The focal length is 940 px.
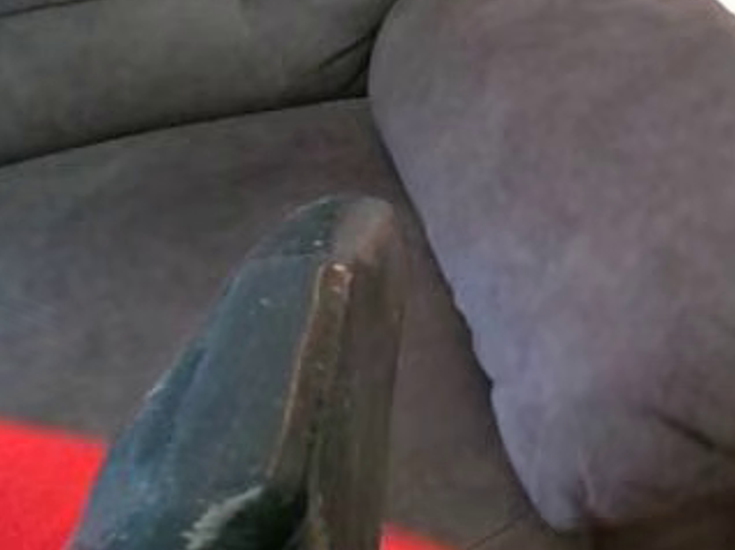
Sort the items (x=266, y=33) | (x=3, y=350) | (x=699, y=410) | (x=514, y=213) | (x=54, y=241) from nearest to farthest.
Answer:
(x=699, y=410), (x=514, y=213), (x=3, y=350), (x=54, y=241), (x=266, y=33)

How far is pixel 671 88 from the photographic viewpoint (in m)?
0.569

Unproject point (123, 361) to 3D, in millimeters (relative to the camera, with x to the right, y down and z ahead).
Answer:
(-155, 55, 635)

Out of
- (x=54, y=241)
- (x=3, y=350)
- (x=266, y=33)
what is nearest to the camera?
(x=3, y=350)

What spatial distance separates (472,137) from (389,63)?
0.211 meters

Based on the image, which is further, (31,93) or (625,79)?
(31,93)

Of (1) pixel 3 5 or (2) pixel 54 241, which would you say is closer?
(2) pixel 54 241

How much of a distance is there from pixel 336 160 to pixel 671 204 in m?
0.371

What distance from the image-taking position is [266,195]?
30.42 inches

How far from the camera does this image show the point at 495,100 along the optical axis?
0.659 m

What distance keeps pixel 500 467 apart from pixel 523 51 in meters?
0.310

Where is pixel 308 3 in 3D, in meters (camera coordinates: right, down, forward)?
(-0.053, -0.255, 0.879)

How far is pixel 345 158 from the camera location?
806 mm

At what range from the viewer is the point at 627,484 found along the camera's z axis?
46.2cm

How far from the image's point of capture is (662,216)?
1.608 ft

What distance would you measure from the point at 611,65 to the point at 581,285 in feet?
0.627

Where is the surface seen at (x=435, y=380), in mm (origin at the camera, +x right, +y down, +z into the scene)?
(44, 65, 589)

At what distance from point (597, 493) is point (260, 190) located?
413mm

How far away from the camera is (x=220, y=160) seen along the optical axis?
836 mm

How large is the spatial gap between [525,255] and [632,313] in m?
0.096

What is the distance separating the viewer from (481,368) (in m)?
0.592

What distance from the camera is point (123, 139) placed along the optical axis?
909 mm

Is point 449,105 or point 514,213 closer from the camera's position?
point 514,213
